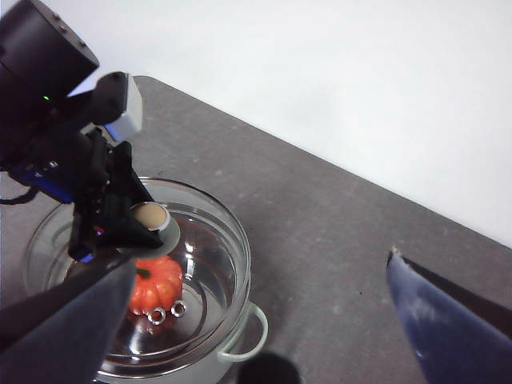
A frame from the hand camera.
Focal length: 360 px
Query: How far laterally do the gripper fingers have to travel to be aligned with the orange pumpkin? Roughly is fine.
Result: Left: 5 inches.
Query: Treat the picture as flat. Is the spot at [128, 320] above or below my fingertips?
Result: Below.
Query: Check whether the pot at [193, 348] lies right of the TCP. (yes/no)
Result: No.
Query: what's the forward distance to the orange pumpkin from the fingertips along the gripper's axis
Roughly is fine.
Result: 11 inches.
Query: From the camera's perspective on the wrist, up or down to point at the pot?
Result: Down.
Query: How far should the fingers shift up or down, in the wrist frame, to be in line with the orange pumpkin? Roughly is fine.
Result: Down: 8 inches.
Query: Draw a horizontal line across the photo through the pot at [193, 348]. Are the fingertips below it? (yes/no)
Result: No.
